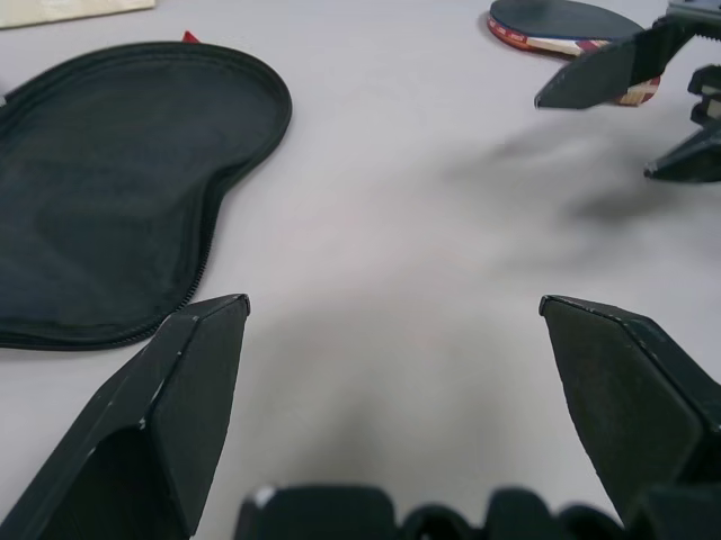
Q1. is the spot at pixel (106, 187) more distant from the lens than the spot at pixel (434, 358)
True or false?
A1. True

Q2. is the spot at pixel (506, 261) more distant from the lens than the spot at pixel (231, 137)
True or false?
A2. False

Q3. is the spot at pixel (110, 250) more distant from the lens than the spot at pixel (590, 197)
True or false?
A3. False

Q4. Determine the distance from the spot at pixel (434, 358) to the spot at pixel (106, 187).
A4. 7.2 in

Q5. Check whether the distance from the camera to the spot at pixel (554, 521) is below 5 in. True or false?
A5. True

